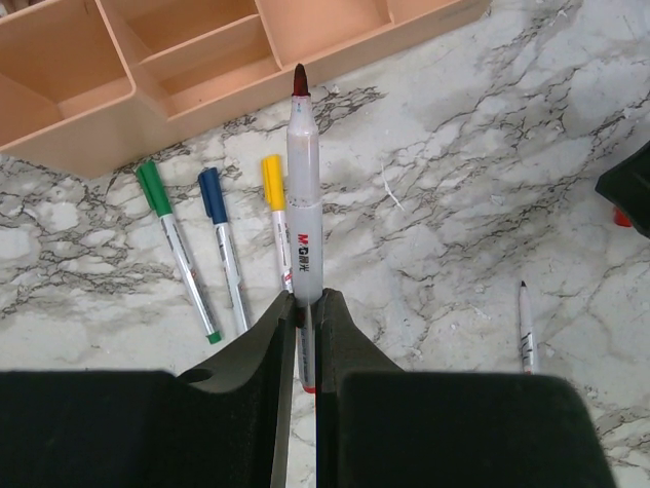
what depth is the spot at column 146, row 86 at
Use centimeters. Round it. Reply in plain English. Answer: Depth: 23 cm.
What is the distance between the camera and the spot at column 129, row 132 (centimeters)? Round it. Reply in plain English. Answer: The depth is 25 cm.
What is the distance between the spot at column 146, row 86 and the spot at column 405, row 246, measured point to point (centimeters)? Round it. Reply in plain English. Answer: About 20 cm apart.
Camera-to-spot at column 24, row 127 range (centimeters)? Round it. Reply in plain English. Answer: I'd say 25 cm.
